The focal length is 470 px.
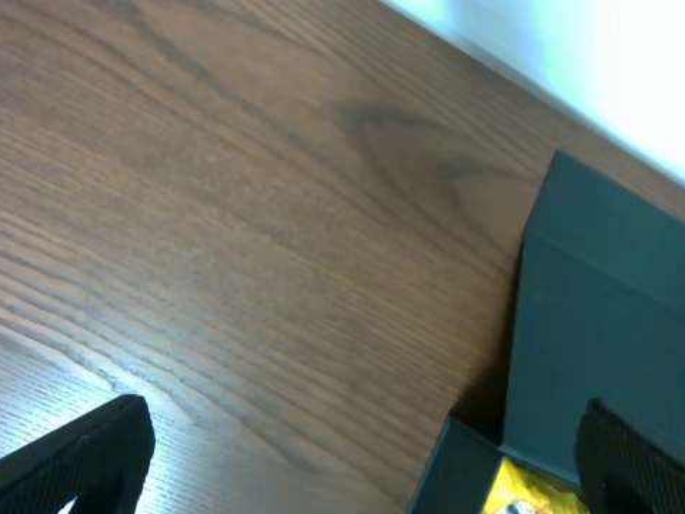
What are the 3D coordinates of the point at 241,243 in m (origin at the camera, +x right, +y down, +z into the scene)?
(-0.073, -0.010, 0.344)

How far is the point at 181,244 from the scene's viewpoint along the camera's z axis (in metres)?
0.337

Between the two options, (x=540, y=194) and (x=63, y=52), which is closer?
(x=63, y=52)

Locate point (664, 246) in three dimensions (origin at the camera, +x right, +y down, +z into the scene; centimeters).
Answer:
(29.0, -1.0, 40.3)

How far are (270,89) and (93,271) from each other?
0.183 m

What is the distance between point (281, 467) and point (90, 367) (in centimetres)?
15.1

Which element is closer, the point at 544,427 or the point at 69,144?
the point at 544,427

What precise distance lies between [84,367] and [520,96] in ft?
1.302

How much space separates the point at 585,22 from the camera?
334 millimetres

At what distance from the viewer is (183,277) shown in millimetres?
335

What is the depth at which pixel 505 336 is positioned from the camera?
0.375 m

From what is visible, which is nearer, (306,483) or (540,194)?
(306,483)

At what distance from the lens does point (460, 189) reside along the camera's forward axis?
375 millimetres

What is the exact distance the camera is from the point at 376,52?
0.369 metres

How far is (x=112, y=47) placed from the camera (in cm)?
33.6

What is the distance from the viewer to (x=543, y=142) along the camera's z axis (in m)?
0.390

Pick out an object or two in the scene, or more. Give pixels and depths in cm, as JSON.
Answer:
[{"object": "pale wall strip", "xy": [642, 72], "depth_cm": 34.9}, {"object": "lid", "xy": [614, 329], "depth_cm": 36.4}]
